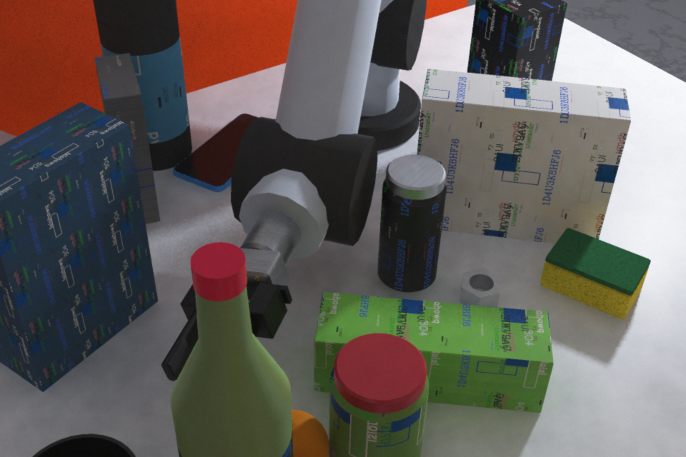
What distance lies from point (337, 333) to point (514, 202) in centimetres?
28.2

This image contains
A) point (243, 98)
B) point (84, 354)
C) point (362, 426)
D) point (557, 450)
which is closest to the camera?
point (362, 426)

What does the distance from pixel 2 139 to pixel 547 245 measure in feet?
2.071

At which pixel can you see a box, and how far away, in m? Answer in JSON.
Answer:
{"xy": [523, 152], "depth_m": 0.887}

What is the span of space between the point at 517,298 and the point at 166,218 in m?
0.395

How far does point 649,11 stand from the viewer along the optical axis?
126.20 inches

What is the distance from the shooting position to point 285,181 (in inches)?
31.49

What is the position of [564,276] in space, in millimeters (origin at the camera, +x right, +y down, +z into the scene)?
(223, 49, 877)

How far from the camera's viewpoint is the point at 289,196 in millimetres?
785

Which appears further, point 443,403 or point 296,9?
point 296,9

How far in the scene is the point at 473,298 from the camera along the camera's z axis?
867 mm

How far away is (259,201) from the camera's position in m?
0.800

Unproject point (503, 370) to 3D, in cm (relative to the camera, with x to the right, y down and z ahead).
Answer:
(13.8, 12.2, 74.6)

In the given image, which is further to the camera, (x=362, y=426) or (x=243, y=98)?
(x=243, y=98)

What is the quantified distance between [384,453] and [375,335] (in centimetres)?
9.2

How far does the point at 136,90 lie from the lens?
0.872m

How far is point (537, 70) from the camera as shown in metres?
1.003

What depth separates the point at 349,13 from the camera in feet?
2.735
